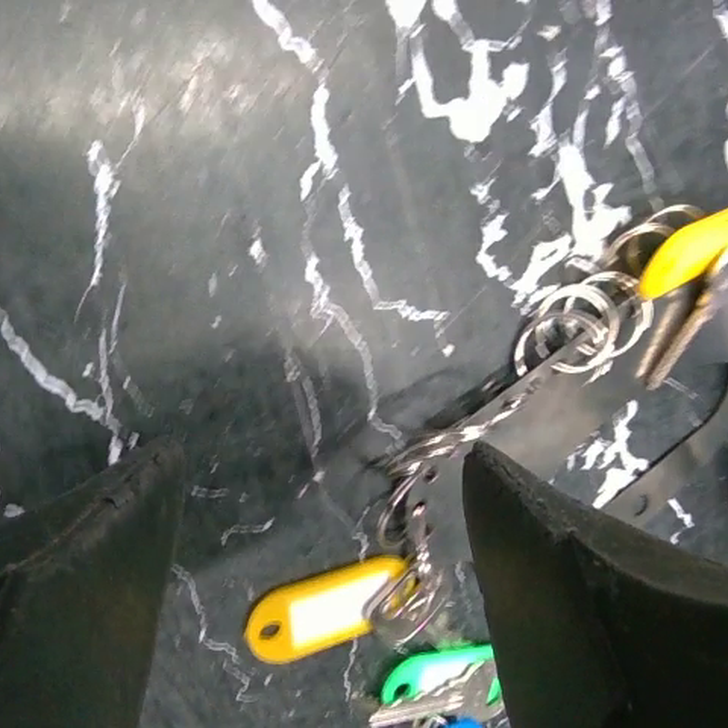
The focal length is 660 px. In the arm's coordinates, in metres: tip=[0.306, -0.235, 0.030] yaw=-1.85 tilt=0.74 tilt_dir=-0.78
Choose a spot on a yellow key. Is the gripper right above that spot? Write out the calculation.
Yellow key: at (308, 615)
Spot straight below the gripper: (296, 428)
Error right in the picture ≈ 0.003 m
Error up in the picture ≈ -0.052 m
Picture right, in the arm's axes = (cos(yaw), sin(yaw)) = (cos(-1.85), sin(-1.85)) = (-0.276, -0.961)
Picture up, in the arm's axes = (-sin(yaw), cos(yaw)) = (0.961, -0.276)
Move = error right × picture right + error up × picture up = 0.003 × (-0.276, -0.961) + (-0.052) × (0.961, -0.276) = (-0.051, 0.011) m
Target = tip + move = (0.306, -0.235) + (-0.051, 0.011) = (0.255, -0.224) m
Distance to move = √((-0.051)² + 0.011²) = 0.052 m
Lined up (within 0.02 m)? 0.052 ≥ 0.02, so no
